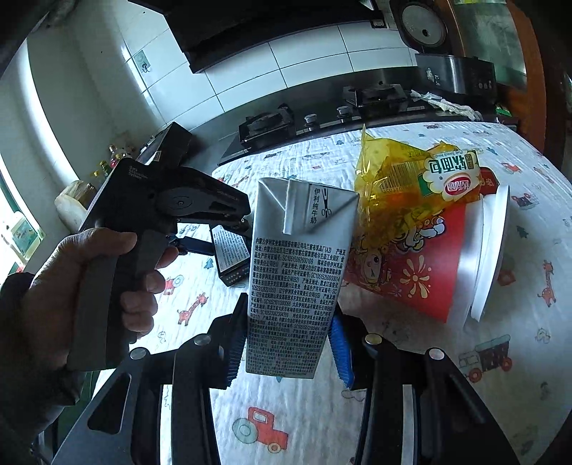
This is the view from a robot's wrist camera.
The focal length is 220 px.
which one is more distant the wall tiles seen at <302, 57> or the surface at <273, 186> When the wall tiles seen at <302, 57> and the surface at <273, 186> are compared by camera distance, the farther is the wall tiles seen at <302, 57>.
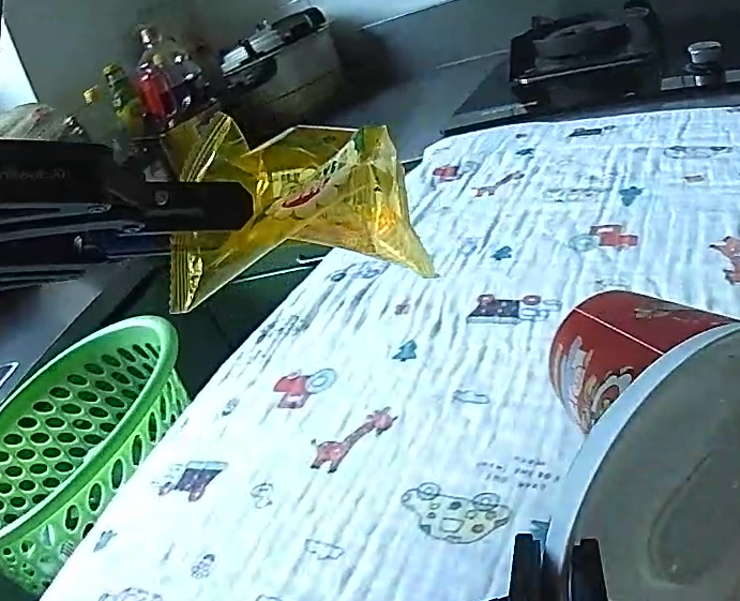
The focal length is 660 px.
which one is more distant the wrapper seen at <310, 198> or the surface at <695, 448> When the wrapper seen at <310, 198> and the surface at <695, 448> are compared by camera distance, the farther is the wrapper seen at <310, 198>.
